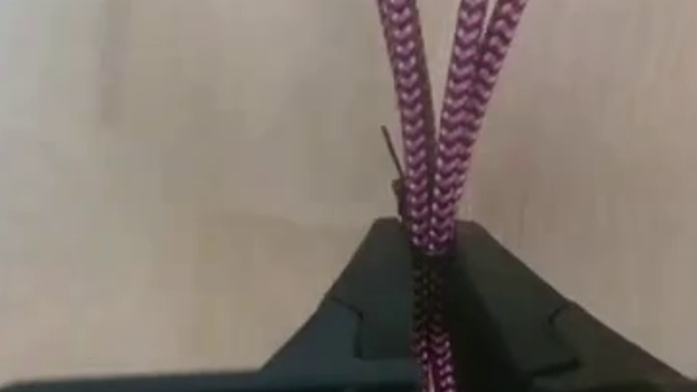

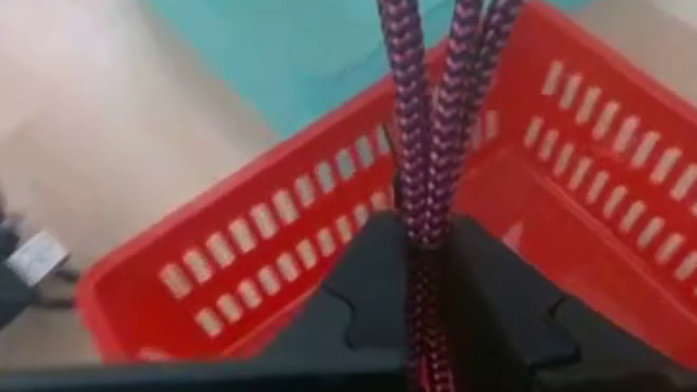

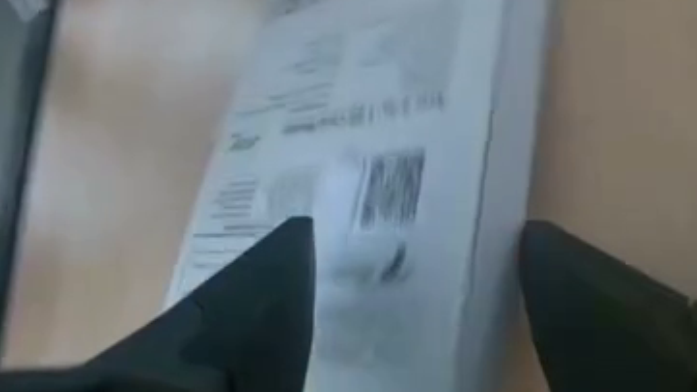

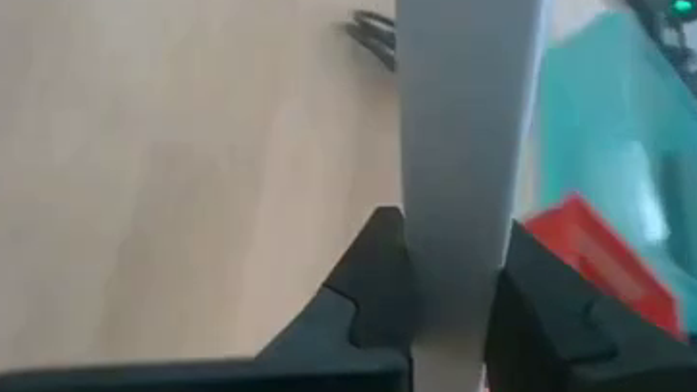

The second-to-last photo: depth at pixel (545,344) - 9.4 cm.
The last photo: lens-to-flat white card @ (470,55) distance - 6.9 cm.
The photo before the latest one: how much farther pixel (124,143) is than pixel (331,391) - 9.9 cm.
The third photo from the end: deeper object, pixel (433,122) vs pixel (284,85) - Pixel (284,85).
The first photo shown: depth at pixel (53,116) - 12.4 cm.
